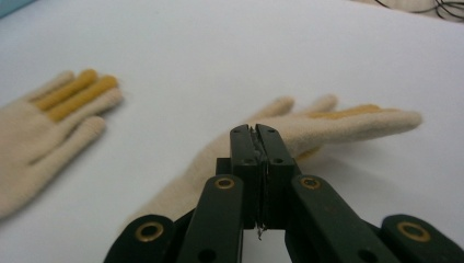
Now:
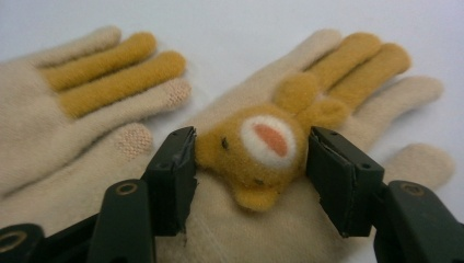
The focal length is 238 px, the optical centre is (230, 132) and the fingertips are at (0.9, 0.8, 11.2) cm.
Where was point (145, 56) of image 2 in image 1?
[91, 82]
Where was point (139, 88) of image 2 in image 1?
[91, 98]
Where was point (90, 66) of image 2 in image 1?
[59, 94]
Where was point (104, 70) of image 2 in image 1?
[68, 94]
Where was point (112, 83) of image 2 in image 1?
[75, 100]
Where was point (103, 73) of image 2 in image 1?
[68, 96]
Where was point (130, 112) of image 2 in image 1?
[89, 111]
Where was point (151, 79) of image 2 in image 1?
[97, 92]
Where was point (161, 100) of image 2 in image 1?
[105, 101]
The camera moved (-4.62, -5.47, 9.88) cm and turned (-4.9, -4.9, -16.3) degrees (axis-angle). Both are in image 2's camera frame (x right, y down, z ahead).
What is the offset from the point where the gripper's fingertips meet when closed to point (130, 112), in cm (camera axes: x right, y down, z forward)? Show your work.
In image 1: (89, 111)
Lens distortion: small
Corrected for the turn = (89, 111) rotated by (4.9, 4.9, 16.3) degrees = (127, 57)
Parallax in y = 57 - 112 = -55 px
Pixels from centre = 57 - 132 = -75 px
Depth = (focal length * move down - pixels from centre * move ahead) / parallax = (238 * (-5.47) - (-75) * 9.88) / (-55) = (-1301.86 - (-741)) / (-55) = -560.86 / (-55) = 10.2 cm
Right of the camera = (x - centre x) * depth / focal length = (130 - 230) * 10.2 / 238 = -4.3 cm
Down from the camera = (y - centre y) * depth / focal length = (112 - 132) * 10.2 / 238 = -0.9 cm
From the fingertips = (right, down, depth) - fingertips = (-4.3, -0.9, 10.2) - (0.9, 0.8, 11.2) = (-5.2, -1.7, -1.0) cm
Between the fingers? no
